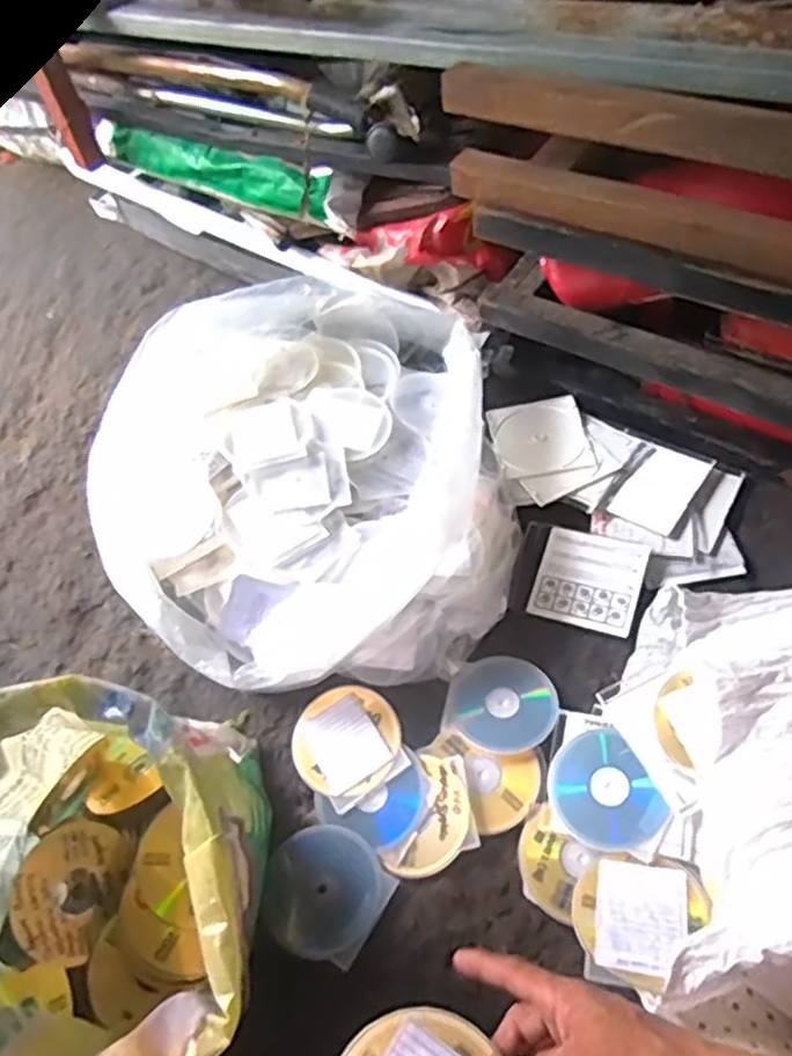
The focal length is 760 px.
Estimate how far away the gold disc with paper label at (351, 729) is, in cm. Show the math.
Opposite edges: (354, 685), (354, 798)
True size ≈ 12.5 cm
Apparent size = 798 − 685 = 113 px
Depth = focal length × true size ÷ apparent size = 760 × 12.5 ÷ 113 = 84.1 cm
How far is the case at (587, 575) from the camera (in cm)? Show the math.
Opposite edges: (537, 568), (640, 595)
True size ≈ 13.0 cm
Apparent size = √((640 − 537)² + (595 − 568)²) = 106 px
Depth = focal length × true size ÷ apparent size = 760 × 13.0 ÷ 106 = 93.2 cm
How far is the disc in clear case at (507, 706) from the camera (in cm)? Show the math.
Opposite edges: (443, 710), (560, 710)
True size ≈ 13.1 cm
Apparent size = 560 − 443 = 117 px
Depth = focal length × true size ÷ apparent size = 760 × 13.1 ÷ 117 = 85.1 cm
